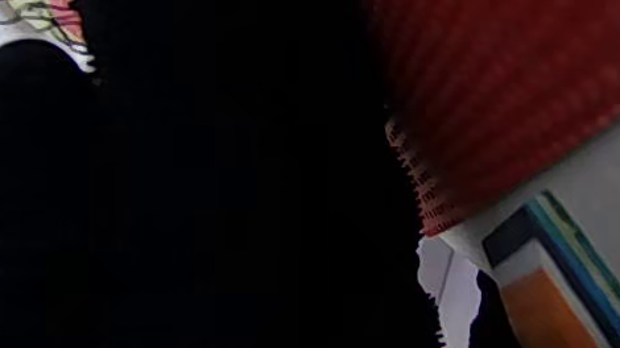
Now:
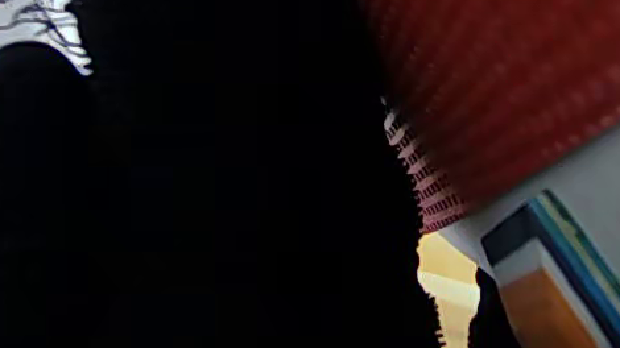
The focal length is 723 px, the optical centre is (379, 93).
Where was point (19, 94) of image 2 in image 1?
on the gripper
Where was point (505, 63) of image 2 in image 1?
on the gripper
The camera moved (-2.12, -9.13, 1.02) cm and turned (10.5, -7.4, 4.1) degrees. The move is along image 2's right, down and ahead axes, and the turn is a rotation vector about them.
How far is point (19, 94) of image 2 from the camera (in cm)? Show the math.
Match in image 1: it moves with the camera, so can't triangulate
Estimated depth: about 8.9 cm
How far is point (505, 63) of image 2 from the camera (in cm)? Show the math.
Match in image 1: it moves with the camera, so can't triangulate
Estimated depth: about 7.7 cm
